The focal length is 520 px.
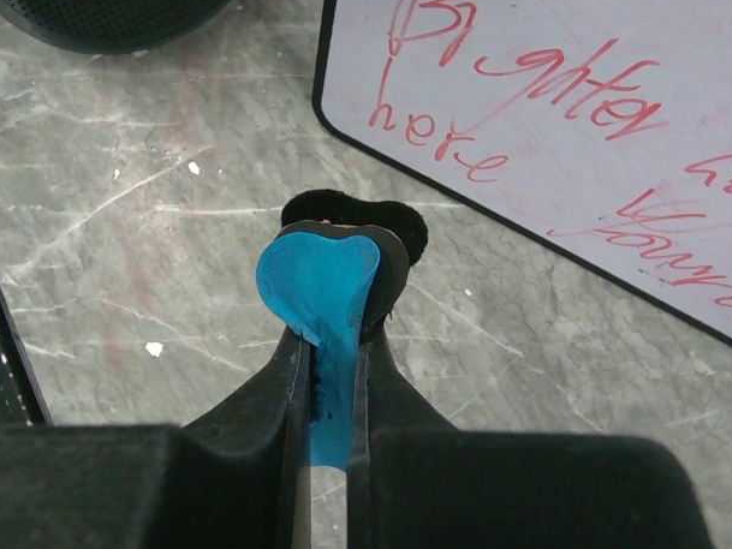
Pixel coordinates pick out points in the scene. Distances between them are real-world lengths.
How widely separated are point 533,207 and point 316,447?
190 mm

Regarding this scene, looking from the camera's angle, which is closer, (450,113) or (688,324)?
(450,113)

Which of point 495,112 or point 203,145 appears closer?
point 495,112

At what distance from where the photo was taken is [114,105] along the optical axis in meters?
0.302

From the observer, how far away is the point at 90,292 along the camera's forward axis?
11.84 inches

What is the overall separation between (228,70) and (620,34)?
0.209m

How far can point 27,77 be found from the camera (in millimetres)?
304

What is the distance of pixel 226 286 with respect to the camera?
29.9 cm

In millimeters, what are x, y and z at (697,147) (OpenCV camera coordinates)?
(130, -50, 203)

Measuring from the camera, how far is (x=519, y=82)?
0.703ft

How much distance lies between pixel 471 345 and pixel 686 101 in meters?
0.158

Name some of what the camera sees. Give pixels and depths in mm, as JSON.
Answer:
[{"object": "eraser", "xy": [317, 275], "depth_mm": 121}, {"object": "red handwriting", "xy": [534, 96], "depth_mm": 217}]

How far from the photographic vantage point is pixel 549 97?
21.4 cm

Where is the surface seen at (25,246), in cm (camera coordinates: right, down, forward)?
(-20.0, -1.6, 30.2)

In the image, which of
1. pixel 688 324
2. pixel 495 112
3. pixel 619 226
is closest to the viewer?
pixel 495 112

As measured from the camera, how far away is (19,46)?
11.97 inches

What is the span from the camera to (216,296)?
299 mm

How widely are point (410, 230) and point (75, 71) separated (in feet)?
0.893
